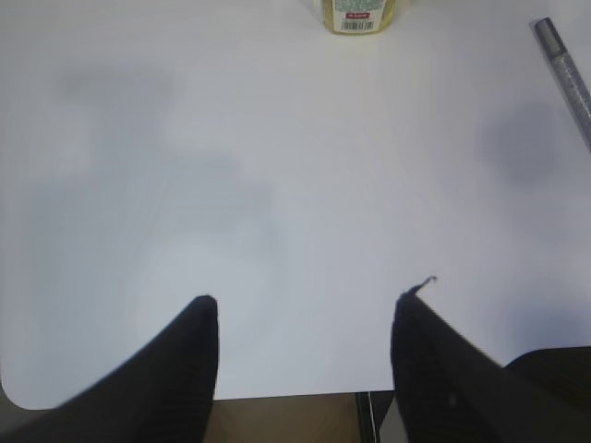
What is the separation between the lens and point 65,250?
1.291ft

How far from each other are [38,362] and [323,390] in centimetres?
24.0

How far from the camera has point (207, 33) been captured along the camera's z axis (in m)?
0.404

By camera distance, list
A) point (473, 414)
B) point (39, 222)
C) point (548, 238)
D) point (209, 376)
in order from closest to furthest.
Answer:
point (473, 414) → point (209, 376) → point (548, 238) → point (39, 222)

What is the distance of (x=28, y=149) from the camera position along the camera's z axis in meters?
0.406

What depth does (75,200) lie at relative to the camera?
39.7 cm

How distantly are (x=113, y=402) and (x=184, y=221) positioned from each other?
0.324m

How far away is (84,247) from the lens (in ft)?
1.287

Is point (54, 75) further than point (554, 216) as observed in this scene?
Yes

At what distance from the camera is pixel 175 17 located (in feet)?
1.337

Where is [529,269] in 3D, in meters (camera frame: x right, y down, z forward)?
(0.185, 0.050, 0.364)

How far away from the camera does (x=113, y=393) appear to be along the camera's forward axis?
75mm

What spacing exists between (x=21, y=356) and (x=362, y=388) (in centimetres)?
28.6

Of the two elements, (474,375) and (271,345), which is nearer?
(474,375)

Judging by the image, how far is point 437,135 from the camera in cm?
38.0

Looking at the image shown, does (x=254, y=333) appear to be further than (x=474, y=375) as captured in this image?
Yes

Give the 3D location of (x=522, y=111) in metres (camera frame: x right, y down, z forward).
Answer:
(0.186, -0.078, 0.376)

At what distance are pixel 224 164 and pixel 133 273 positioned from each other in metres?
0.120

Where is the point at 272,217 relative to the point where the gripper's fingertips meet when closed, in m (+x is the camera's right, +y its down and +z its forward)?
(-0.022, -0.023, 0.262)

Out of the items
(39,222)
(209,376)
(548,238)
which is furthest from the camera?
(39,222)

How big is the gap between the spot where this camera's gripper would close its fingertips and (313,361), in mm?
265

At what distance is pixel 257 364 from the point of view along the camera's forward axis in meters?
0.371

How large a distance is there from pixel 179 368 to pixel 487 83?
1.214 feet

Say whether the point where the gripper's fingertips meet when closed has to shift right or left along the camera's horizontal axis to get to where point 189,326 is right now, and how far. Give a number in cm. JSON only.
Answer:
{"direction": "left", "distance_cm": 2.5}

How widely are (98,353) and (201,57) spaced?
268mm

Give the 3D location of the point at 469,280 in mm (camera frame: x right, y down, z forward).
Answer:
(139, 59, 366)

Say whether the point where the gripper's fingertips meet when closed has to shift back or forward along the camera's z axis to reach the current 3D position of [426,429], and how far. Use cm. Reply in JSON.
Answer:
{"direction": "back", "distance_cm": 2.7}
